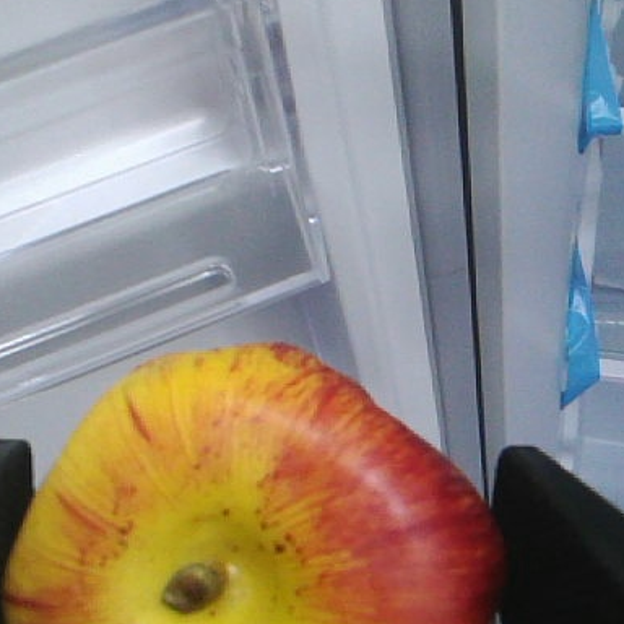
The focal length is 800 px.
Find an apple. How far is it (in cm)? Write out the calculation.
Pixel: (246, 545)
Edges: (21, 530), (496, 530)
Apparent size = 496 - 21 = 475 px
Real size: about 5.8 cm
Depth = focal length * real size / apparent size = 800 * 5.8 / 475 = 9.8 cm
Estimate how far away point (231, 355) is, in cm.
10.4
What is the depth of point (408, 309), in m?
0.299
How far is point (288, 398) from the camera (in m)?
0.098
